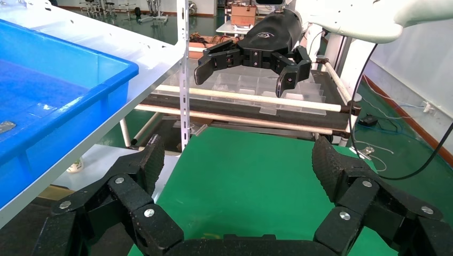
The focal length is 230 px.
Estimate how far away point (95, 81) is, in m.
0.377
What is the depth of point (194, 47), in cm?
153.2
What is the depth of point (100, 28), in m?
0.627
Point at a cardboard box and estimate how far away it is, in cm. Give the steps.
Pixel: (242, 13)
Edges: (231, 14), (255, 16)
Size in the image = √((255 − 231)² + (16 − 14)²) = 24 px
Real size ≈ 31.8 cm
Depth = focal length × real size / size in the image = 230 × 31.8 / 24 = 304.8 cm
